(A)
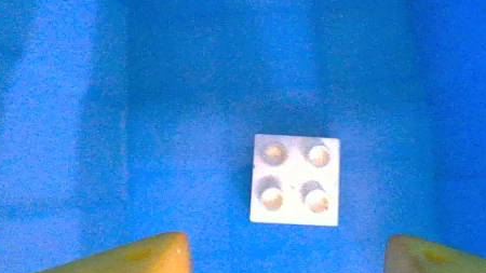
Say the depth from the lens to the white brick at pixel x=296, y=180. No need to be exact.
approximately 15 cm
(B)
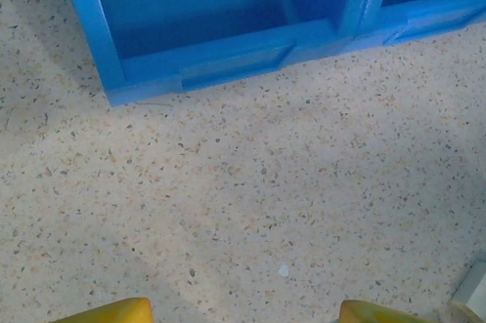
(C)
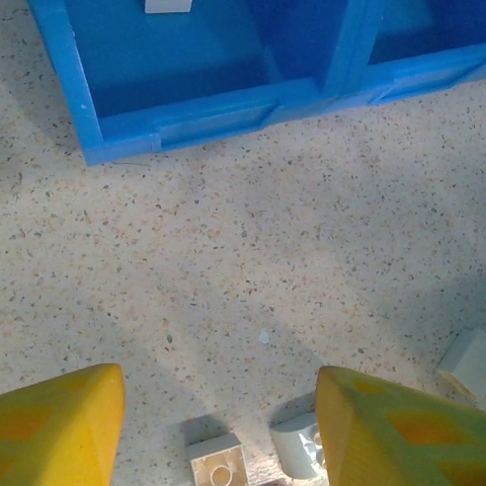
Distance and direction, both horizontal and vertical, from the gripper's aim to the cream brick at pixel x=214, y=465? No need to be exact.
left 0 cm, down 15 cm
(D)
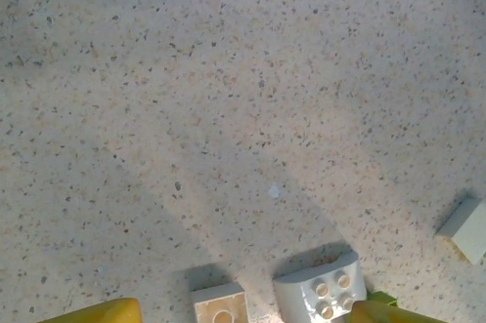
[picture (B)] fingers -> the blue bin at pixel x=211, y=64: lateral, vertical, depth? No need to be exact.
left 2 cm, up 3 cm, forward 16 cm
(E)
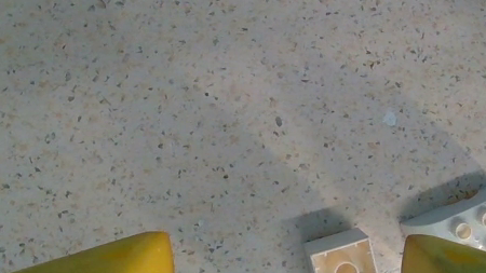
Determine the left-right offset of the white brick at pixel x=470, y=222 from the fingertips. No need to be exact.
right 10 cm
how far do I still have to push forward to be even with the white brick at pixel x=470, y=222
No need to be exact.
approximately 10 cm
